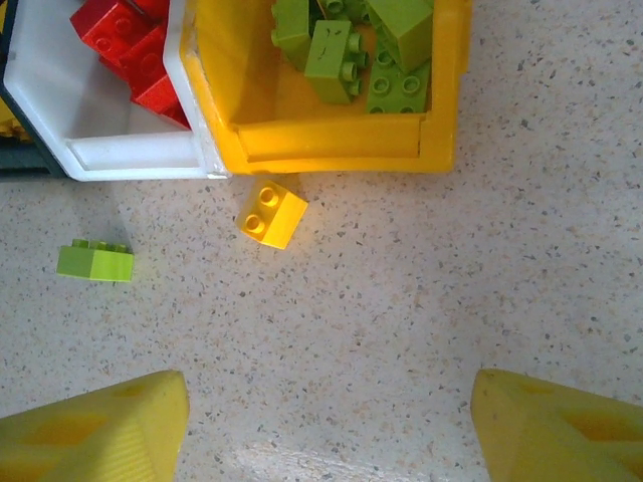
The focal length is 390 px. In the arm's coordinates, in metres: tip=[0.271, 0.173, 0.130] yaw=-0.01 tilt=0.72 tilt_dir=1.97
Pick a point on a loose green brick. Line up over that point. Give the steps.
Loose green brick: pixel (94, 261)
Where the gripper would land: (404, 351)
Gap right in the picture ≈ -0.183 m
Gap up in the picture ≈ 0.052 m
Picture right, in the arm's axes = (cos(yaw), sin(yaw)) = (cos(-0.01), sin(-0.01)) = (1.000, -0.010)
Picture up, in the arm's axes = (-sin(yaw), cos(yaw)) = (0.010, 1.000)
Move = gap right · picture right + gap up · picture up = -0.183 · (1.000, -0.010) + 0.052 · (0.010, 1.000) = (-0.182, 0.054) m
New position = tip + move = (0.271, 0.173) + (-0.182, 0.054) = (0.089, 0.227) m
Length of the move = √((-0.182)² + 0.054²) = 0.190 m
Lined up before the move (within 0.02 m)? 0.190 ≥ 0.02, so no
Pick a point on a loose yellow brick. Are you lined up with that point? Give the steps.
Loose yellow brick: pixel (270, 214)
Where the gripper would land: (404, 351)
Gap right in the picture ≈ -0.061 m
Gap up in the picture ≈ 0.070 m
Picture right, in the arm's axes = (cos(yaw), sin(yaw)) = (cos(-0.01), sin(-0.01)) = (1.000, -0.010)
Picture up, in the arm's axes = (-sin(yaw), cos(yaw)) = (0.010, 1.000)
Move = gap right · picture right + gap up · picture up = -0.061 · (1.000, -0.010) + 0.070 · (0.010, 1.000) = (-0.060, 0.071) m
New position = tip + move = (0.271, 0.173) + (-0.060, 0.071) = (0.211, 0.244) m
Length of the move = √((-0.060)² + 0.071²) = 0.093 m
Lined up (within 0.02 m)? 0.093 ≥ 0.02, so no
